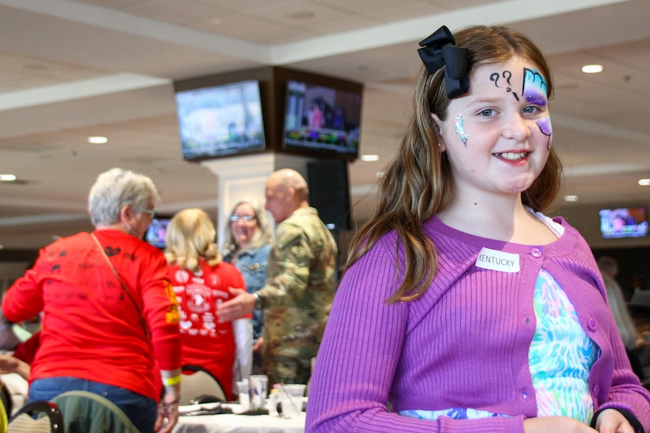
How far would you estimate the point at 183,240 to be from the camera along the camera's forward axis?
4.99 meters

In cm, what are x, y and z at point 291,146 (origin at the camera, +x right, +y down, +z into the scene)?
(-29, -62, 777)

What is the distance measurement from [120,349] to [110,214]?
613 millimetres

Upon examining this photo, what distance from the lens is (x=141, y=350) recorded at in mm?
3588

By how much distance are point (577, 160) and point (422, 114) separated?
12.9m

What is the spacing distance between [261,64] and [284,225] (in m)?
3.08

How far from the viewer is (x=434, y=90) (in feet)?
4.62

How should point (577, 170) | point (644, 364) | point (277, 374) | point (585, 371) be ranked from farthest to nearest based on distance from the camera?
1. point (577, 170)
2. point (644, 364)
3. point (277, 374)
4. point (585, 371)

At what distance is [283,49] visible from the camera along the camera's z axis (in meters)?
7.42

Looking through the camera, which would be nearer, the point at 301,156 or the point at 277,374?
the point at 277,374

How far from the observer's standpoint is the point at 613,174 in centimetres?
1464

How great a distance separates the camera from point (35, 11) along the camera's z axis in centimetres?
577

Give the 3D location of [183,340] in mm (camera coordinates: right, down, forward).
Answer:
(-780, 683, 4840)

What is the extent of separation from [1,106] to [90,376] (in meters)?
6.48

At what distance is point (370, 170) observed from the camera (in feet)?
47.5

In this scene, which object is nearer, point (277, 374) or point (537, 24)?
point (277, 374)

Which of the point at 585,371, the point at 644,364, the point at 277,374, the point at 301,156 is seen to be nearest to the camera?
the point at 585,371

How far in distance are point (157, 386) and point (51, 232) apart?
22.1 metres

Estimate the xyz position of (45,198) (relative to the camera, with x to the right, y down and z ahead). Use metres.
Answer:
(-5.89, -0.37, 18.52)

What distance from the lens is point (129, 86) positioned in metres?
8.17

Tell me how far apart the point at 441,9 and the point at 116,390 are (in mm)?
4019

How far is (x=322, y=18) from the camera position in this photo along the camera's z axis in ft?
21.5
